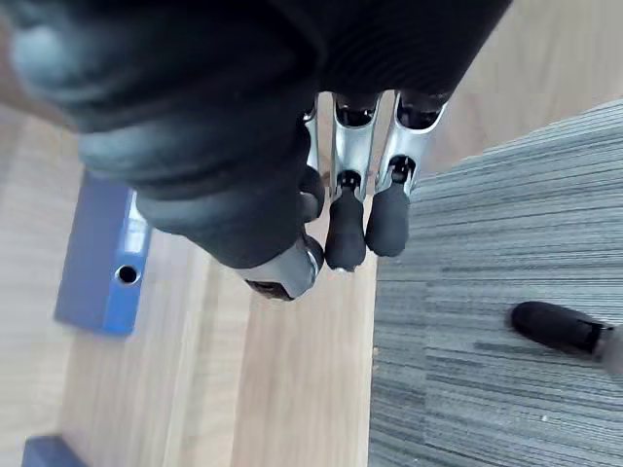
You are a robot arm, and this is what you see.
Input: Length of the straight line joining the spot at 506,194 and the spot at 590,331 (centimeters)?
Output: My estimate is 27.8 centimeters.
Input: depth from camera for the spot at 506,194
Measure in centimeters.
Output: The spot at 506,194 sits about 58.9 centimeters away.
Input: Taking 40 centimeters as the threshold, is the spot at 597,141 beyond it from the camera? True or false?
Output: True
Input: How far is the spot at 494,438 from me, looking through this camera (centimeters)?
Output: Depth: 50.8 centimeters.
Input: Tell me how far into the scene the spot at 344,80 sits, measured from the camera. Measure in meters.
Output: The depth is 0.074 meters.
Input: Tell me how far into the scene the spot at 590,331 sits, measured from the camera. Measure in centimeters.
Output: About 44.9 centimeters from the camera.
